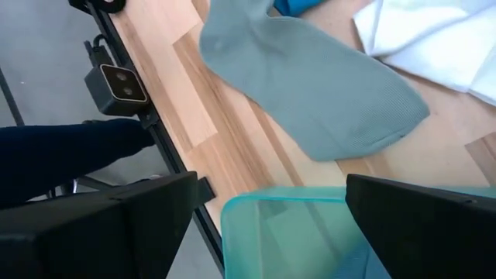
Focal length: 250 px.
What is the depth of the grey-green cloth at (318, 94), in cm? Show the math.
Real size ≈ 20.1 cm
Endpoints: (203, 28), (397, 140)
Apparent size = √((397 - 203)² + (140 - 28)²) = 224 px
Distance from the camera = focal length · real size / apparent size = 250 · 20.1 / 224 = 22.4 cm
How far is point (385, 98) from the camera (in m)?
0.19
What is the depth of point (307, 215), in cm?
23.8
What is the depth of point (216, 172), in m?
0.27
